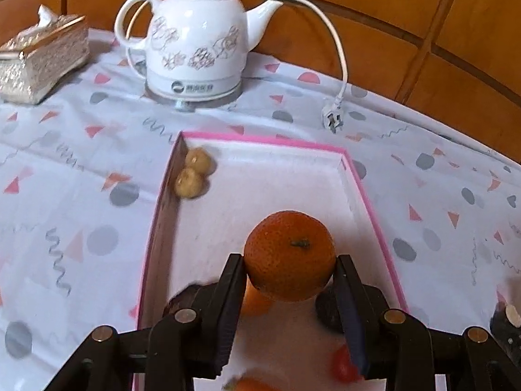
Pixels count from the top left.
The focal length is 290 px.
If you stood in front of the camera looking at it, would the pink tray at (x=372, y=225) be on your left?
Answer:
yes
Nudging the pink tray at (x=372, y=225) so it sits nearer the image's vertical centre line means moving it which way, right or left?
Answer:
left
